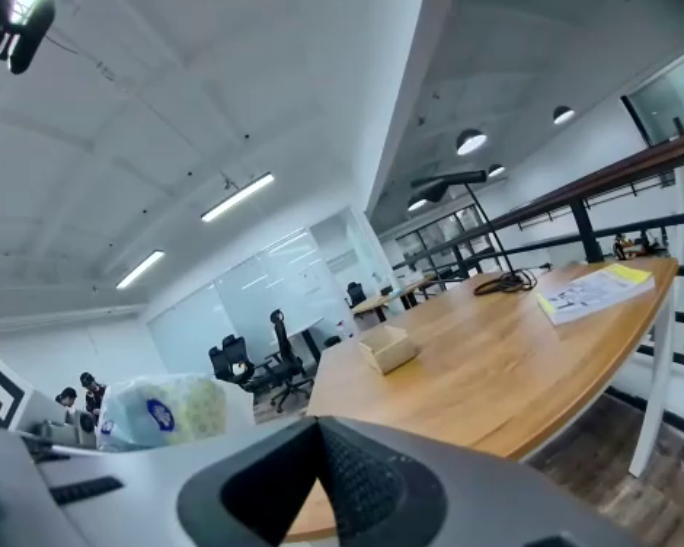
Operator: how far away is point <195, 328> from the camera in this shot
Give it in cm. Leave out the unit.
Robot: 394.9
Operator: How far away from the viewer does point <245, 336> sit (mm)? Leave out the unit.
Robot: 3941
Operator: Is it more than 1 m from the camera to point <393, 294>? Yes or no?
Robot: Yes
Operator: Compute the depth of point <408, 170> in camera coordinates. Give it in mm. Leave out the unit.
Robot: 6061
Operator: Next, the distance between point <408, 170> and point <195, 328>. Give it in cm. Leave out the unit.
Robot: 671.2
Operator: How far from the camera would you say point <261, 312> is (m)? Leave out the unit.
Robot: 3.975
